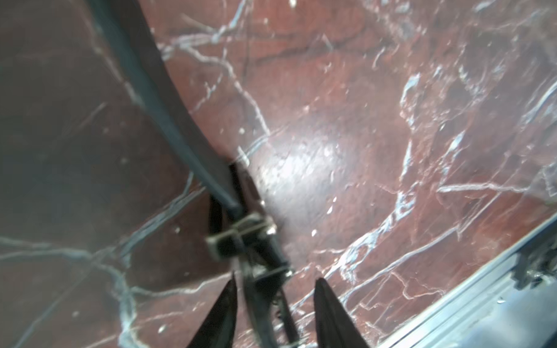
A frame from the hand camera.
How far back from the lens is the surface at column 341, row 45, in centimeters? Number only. 8.9
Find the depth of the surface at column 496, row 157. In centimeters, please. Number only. 16.7
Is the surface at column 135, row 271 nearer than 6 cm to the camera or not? No
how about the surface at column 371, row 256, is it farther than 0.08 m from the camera Yes
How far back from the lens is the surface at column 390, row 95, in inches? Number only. 4.2
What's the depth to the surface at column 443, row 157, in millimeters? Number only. 141
